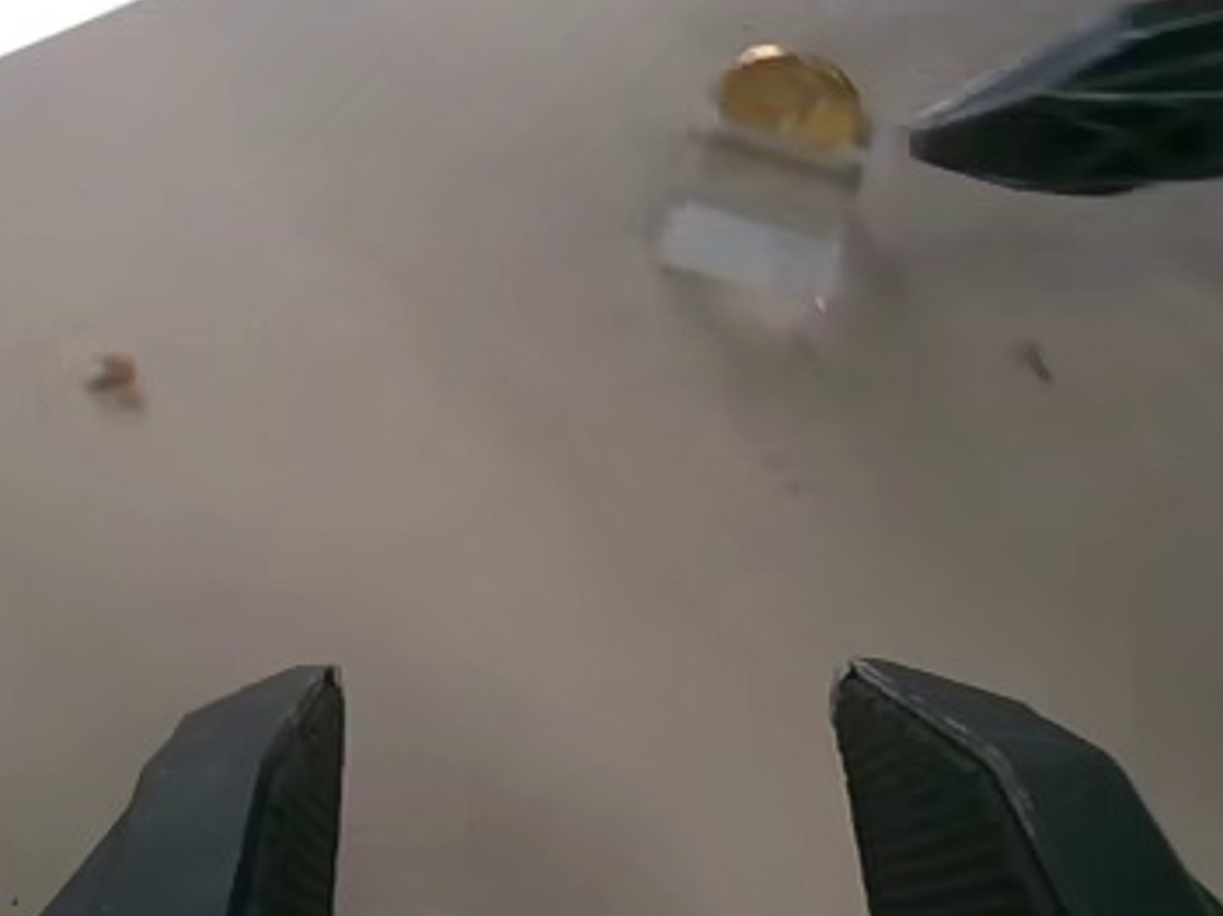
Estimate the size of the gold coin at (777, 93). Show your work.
True span ≈ 2.7 cm
Edge pixels: (722, 75), (864, 122)
Span in pixels = √((864 − 722)² + (122 − 75)²) = 150 px
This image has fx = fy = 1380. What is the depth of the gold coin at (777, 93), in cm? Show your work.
Depth = focal length × true span ÷ span in pixels = 1380 × 2.7 ÷ 150 = 24.8 cm
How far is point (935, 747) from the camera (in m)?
0.083
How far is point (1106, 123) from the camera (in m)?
0.190
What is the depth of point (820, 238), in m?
0.236
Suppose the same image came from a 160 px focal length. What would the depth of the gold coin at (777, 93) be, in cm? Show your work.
Depth = focal length × true span ÷ span in pixels = 160 × 2.7 ÷ 150 = 2.9 cm
